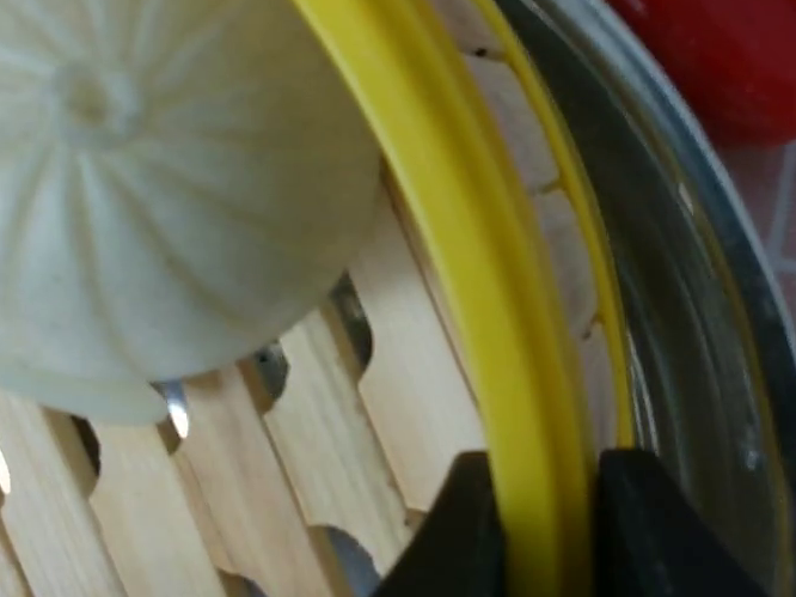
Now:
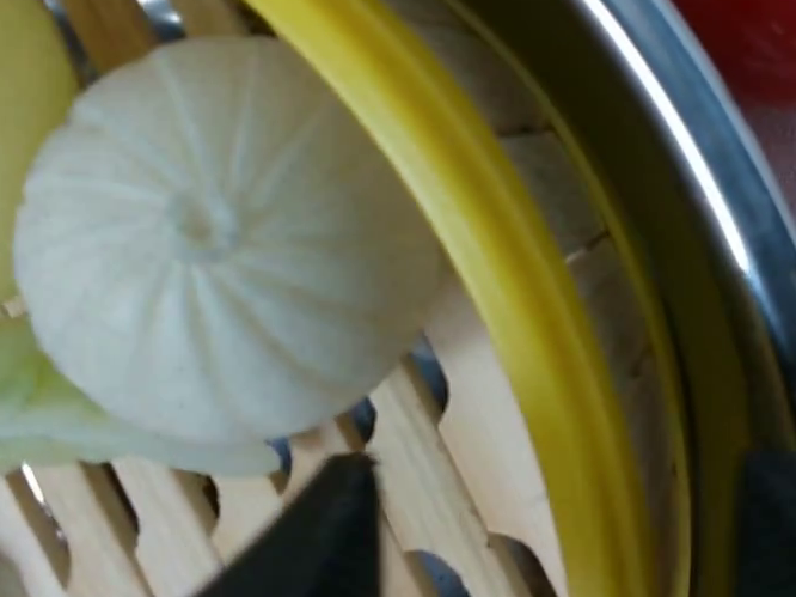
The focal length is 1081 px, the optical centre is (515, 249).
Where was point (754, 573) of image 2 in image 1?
on the gripper
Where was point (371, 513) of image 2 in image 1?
on the gripper
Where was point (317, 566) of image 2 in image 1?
on the gripper
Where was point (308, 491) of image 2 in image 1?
on the gripper
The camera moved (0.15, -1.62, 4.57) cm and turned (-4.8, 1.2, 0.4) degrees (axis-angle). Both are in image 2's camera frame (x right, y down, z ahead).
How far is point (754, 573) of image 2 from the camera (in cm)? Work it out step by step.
Same point in image 1: it moves with the camera, so can't triangulate
Estimated depth ≈ 10.9 cm
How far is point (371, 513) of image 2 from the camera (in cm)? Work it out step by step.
Same point in image 1: it moves with the camera, so can't triangulate
Estimated depth ≈ 11.3 cm
